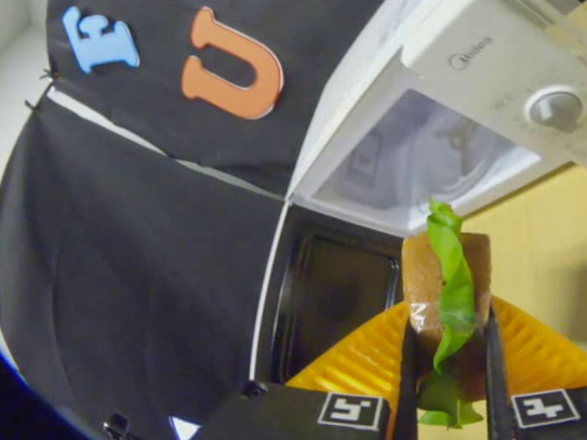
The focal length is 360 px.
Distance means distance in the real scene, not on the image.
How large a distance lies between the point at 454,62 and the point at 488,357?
0.639ft

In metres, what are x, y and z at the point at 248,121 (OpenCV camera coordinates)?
(-0.150, -0.316, 0.995)

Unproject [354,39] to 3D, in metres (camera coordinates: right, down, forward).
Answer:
(0.098, -0.421, 0.625)

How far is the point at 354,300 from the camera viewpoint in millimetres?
463

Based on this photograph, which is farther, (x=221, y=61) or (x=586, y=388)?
(x=221, y=61)

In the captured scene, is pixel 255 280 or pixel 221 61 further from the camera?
pixel 255 280

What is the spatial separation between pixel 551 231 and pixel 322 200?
11.80 inches

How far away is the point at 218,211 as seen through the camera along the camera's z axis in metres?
1.19

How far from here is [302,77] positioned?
772mm

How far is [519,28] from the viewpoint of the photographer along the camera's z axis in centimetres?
13.8

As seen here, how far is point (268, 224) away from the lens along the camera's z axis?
1200 millimetres

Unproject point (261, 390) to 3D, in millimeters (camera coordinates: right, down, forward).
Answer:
(-14, 52, 85)

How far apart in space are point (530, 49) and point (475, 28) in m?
0.04

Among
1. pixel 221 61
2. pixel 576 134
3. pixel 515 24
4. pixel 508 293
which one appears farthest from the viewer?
pixel 221 61

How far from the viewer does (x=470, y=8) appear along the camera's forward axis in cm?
14.0

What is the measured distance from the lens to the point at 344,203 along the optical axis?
48.3cm

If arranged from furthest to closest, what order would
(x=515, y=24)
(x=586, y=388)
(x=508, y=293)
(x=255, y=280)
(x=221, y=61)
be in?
1. (x=255, y=280)
2. (x=221, y=61)
3. (x=508, y=293)
4. (x=515, y=24)
5. (x=586, y=388)

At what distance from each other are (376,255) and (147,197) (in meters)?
0.94

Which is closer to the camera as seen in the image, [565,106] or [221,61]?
[565,106]

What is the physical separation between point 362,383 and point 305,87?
819mm

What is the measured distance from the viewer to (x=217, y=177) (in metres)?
1.32

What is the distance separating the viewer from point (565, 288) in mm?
263

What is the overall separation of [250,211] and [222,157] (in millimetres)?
238
